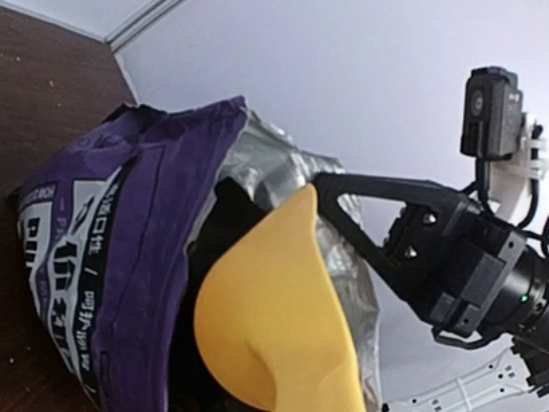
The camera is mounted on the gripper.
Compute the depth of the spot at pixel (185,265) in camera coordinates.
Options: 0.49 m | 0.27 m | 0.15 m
0.15 m
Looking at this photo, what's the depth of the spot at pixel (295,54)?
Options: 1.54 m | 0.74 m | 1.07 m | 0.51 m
0.74 m
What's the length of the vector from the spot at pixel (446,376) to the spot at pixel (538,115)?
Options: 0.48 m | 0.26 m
0.48 m
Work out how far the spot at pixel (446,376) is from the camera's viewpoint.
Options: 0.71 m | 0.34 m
0.71 m
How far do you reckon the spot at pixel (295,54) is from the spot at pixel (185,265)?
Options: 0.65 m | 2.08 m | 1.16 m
0.65 m
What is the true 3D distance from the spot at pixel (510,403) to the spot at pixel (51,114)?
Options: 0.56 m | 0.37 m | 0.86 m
0.86 m
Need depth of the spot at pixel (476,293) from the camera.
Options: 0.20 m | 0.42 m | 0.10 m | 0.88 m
0.20 m
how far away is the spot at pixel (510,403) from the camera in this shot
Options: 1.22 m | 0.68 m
0.68 m
